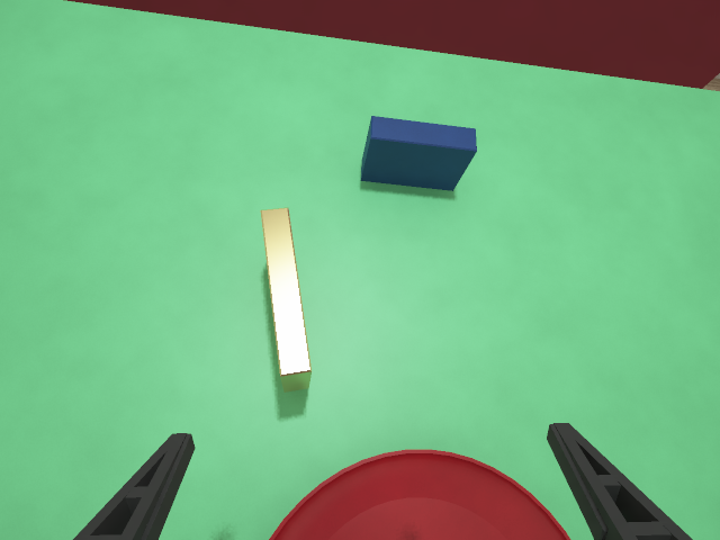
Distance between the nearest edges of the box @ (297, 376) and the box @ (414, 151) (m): 0.077
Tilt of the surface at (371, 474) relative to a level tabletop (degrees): 26
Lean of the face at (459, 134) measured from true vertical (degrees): 90
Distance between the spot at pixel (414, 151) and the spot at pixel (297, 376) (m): 0.163
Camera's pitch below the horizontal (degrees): 68
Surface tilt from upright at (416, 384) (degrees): 90
